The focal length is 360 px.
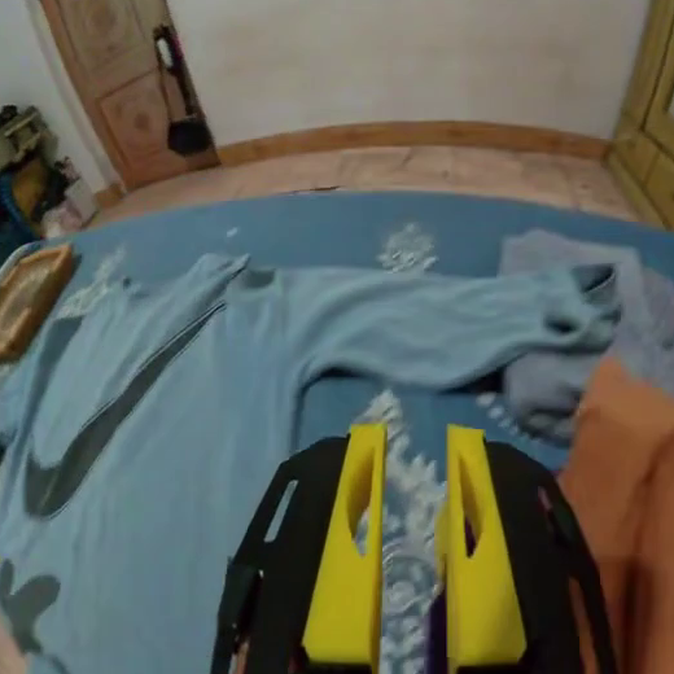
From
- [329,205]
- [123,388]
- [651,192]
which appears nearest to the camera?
[123,388]

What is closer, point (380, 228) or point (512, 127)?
point (380, 228)

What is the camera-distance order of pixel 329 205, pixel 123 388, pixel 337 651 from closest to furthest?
pixel 337 651
pixel 123 388
pixel 329 205

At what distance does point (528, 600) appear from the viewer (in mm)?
49

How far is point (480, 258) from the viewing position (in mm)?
538

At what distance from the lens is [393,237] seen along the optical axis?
1.979 feet

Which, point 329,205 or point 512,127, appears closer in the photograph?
point 329,205

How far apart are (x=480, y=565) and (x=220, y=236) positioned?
0.747m

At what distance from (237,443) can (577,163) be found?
2097mm

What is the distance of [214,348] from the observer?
1.728 feet

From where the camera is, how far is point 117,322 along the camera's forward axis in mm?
645

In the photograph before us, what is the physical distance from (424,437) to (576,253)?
33.6cm

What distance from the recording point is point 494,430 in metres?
0.363

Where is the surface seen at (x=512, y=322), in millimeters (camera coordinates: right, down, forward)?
(206, -26, 404)

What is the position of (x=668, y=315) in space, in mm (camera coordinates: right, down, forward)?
(426, -60, 356)

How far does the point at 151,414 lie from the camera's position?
491 millimetres

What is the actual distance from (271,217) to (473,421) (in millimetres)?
547

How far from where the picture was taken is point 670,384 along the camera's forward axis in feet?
0.983

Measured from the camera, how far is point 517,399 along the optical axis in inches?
12.53

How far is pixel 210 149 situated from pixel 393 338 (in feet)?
7.227

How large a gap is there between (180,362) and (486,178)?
157.9 centimetres

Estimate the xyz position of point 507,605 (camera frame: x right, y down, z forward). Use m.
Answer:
(0.031, 0.049, 0.050)

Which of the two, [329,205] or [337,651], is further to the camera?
[329,205]
